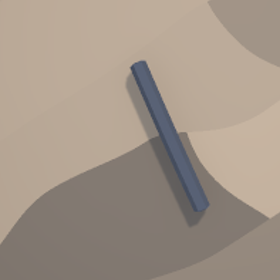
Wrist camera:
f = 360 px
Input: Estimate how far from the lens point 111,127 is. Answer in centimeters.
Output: 13.0 cm
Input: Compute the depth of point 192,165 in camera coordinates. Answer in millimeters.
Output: 128 mm
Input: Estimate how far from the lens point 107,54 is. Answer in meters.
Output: 0.129 m
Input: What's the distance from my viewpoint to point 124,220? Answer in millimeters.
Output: 131 mm
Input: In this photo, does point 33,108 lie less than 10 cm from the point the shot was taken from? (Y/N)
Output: N
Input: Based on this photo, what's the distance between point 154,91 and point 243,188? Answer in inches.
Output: 1.9 in
